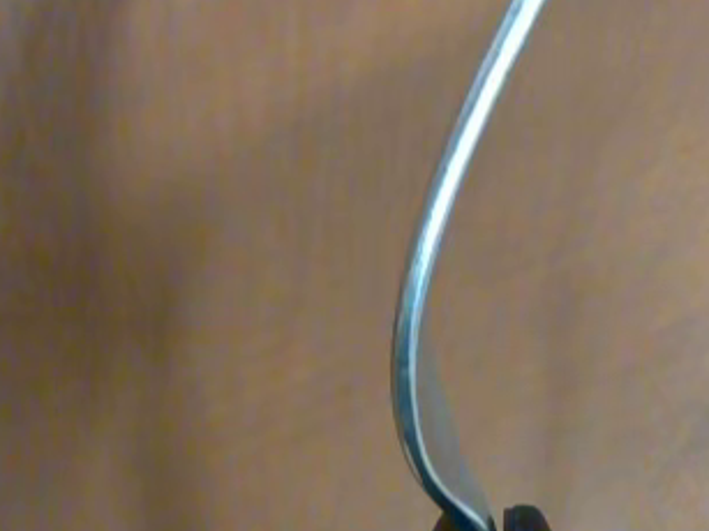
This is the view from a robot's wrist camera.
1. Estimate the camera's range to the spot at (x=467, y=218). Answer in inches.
6.6 in
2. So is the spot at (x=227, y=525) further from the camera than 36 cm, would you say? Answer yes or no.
No
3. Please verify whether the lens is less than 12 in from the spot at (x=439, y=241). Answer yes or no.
Yes
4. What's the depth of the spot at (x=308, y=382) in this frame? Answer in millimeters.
184 mm
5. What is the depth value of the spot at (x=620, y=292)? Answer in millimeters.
158 mm
